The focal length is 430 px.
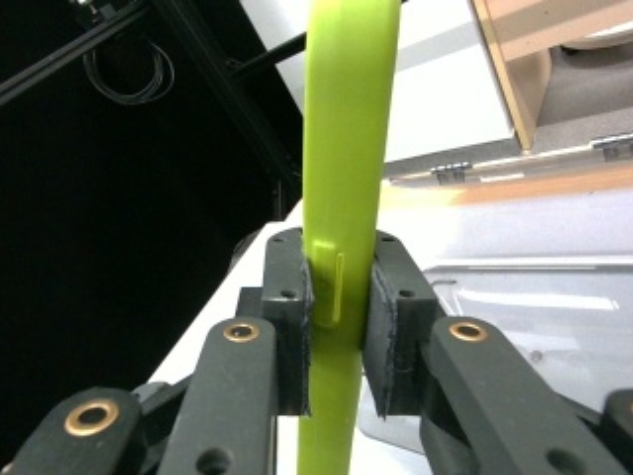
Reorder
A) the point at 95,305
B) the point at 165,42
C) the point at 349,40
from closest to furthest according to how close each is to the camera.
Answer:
1. the point at 349,40
2. the point at 95,305
3. the point at 165,42

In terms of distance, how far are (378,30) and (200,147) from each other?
5.079ft

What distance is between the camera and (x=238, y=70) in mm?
1394

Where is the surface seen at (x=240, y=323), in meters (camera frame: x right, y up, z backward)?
(-0.013, -0.015, -0.073)

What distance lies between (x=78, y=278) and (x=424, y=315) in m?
1.325

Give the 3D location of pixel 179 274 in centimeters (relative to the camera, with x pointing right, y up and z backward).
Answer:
(-48.9, -13.0, -149.7)

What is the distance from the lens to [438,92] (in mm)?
1454

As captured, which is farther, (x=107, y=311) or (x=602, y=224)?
(x=107, y=311)

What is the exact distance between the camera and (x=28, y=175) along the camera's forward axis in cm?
110.2

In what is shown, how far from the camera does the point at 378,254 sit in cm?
9.6

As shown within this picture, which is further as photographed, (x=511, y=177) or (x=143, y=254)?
(x=143, y=254)

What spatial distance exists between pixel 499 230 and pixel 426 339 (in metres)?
0.344

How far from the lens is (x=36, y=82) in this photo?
108.0cm

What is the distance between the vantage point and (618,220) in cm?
33.6

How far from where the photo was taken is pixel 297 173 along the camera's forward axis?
1.628 meters

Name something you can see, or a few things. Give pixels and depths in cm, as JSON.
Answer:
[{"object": "green case", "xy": [337, 198], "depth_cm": 8.2}]

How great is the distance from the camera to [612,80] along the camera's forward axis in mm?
1518

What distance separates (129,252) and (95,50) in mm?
624
